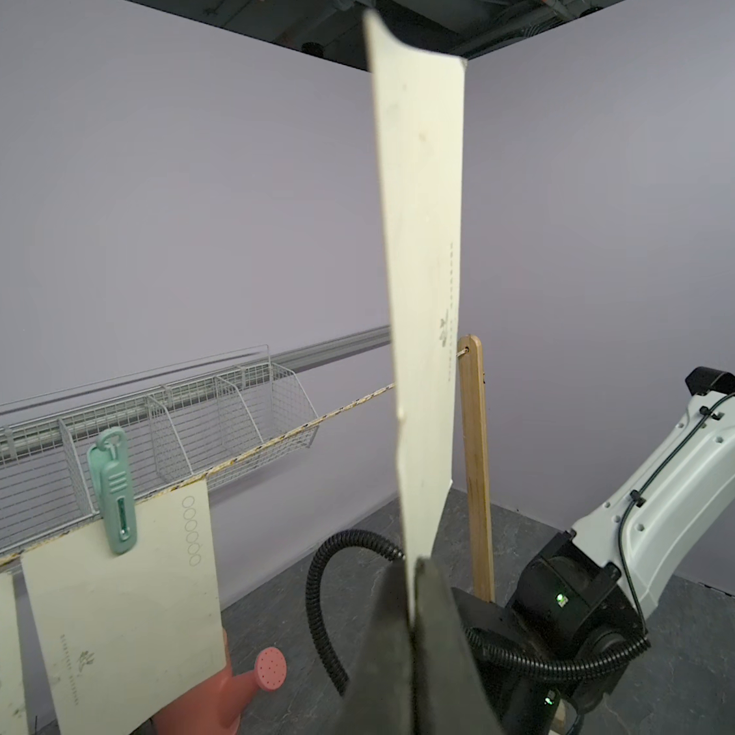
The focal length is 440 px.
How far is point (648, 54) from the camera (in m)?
0.717
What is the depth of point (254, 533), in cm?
84.9
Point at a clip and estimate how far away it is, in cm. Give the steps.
Location: (108, 454)
Endpoints: (104, 431), (120, 553)
Size in pixels = sqrt((120 - 104)**2 + (553 - 431)**2) = 123 px
True size ~ 7.0 cm
Depth = focal length * true size / size in pixels = 440 * 7.0 / 123 = 25.0 cm
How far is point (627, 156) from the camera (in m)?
0.759
